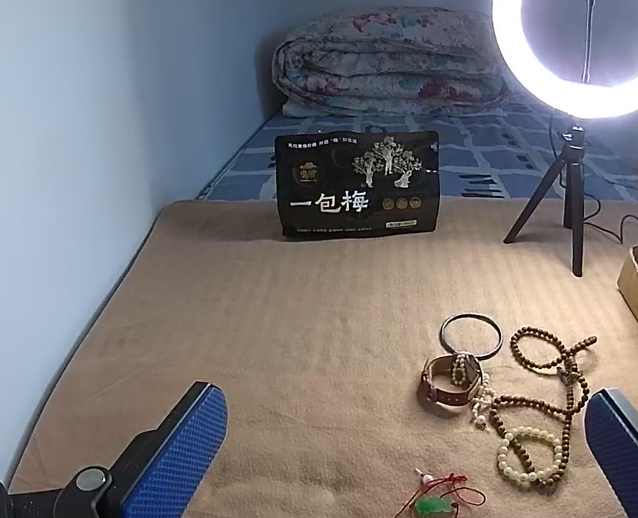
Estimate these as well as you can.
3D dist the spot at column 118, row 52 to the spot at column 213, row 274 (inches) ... 14.3
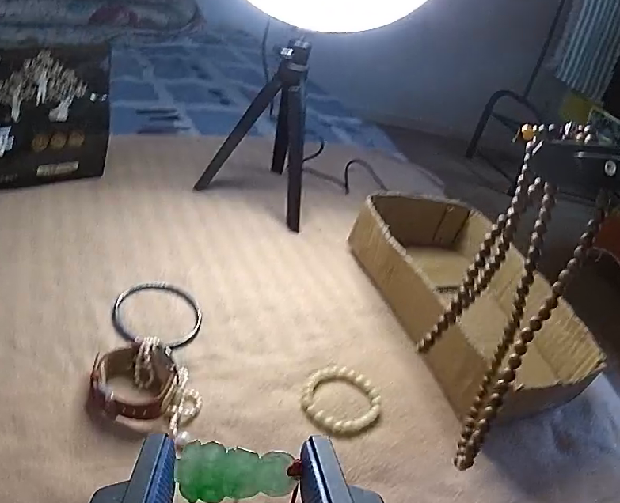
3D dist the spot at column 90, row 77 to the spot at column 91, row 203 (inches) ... 5.4
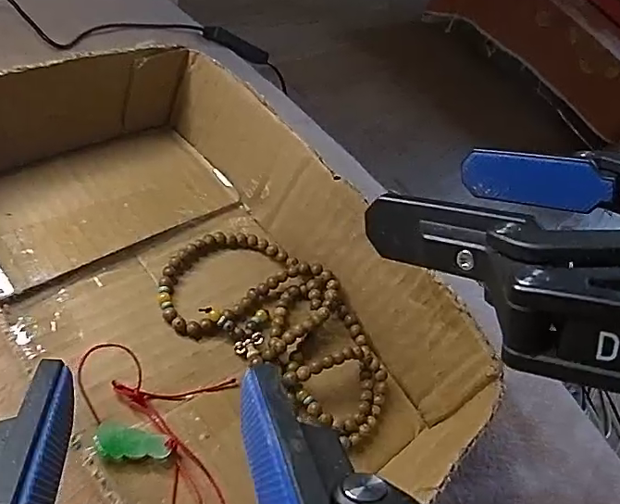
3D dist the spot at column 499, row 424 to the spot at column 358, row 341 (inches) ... 4.2
